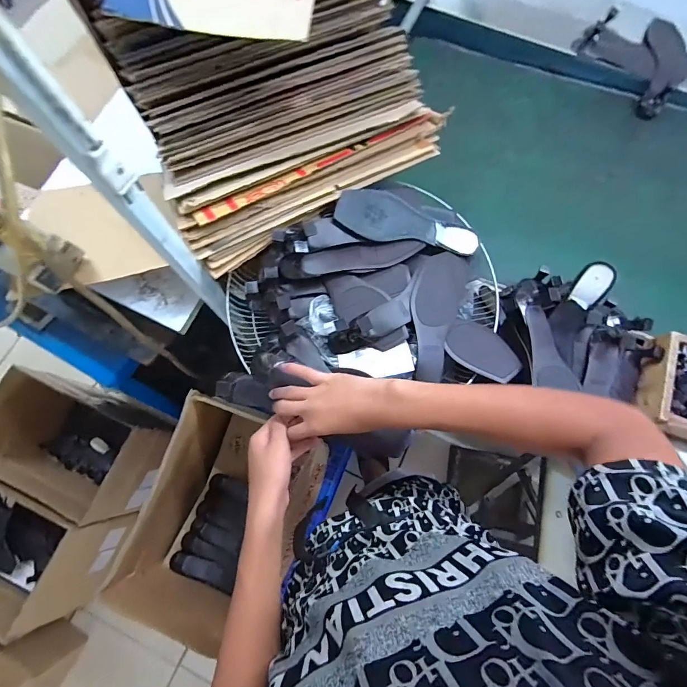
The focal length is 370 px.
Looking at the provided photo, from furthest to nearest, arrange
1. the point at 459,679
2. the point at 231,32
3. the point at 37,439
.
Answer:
the point at 37,439
the point at 231,32
the point at 459,679

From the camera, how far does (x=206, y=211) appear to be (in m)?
0.55

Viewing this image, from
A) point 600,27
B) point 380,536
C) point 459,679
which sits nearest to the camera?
point 459,679

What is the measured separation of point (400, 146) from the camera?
0.62 metres

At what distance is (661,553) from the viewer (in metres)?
0.23

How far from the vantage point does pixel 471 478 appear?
137.6 centimetres

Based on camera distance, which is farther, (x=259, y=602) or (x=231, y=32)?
(x=231, y=32)

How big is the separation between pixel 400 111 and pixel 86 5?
472 mm

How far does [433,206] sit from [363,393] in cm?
37.9

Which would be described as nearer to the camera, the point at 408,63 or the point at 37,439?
the point at 408,63

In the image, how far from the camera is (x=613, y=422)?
359mm

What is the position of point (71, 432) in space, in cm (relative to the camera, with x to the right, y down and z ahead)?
(-93.7, 30.9, 126.9)

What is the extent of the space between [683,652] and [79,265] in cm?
77.2

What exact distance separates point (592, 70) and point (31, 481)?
1.82 metres

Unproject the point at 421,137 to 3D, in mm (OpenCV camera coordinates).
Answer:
(129, -340, 632)

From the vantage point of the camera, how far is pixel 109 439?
4.234ft

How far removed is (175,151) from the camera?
567 millimetres

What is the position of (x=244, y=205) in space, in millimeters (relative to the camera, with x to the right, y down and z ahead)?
(-145, -203, 557)

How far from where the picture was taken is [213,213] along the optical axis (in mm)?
547

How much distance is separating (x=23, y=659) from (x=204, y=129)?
144.6cm

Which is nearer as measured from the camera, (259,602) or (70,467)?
(259,602)

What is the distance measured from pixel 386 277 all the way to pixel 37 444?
52.59 inches

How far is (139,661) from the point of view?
1123 mm
